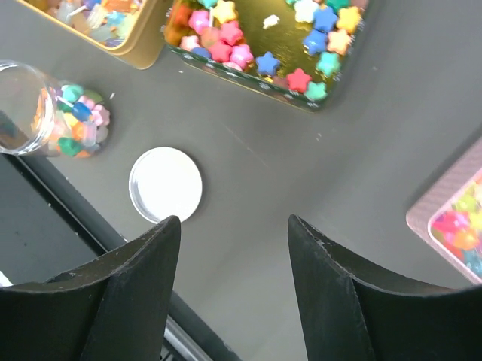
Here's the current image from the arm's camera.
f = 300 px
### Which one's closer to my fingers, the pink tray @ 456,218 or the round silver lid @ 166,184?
the round silver lid

